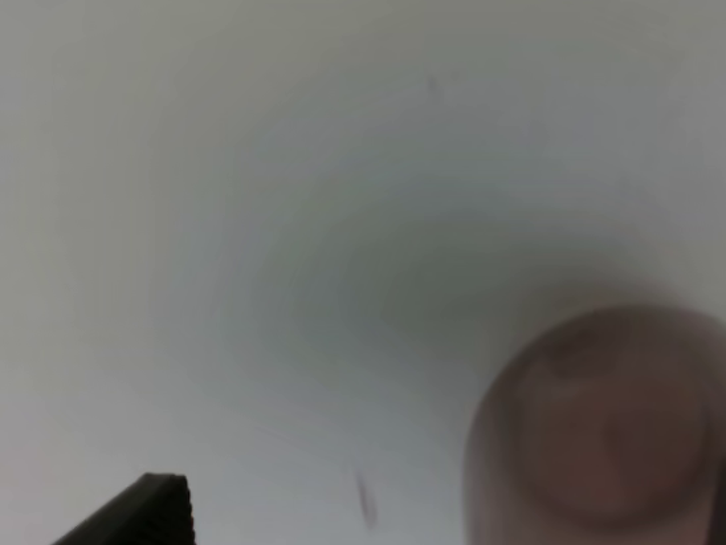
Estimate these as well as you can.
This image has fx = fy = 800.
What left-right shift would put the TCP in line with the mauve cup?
Right 3.5 cm.
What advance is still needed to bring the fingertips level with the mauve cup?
4.8 cm.
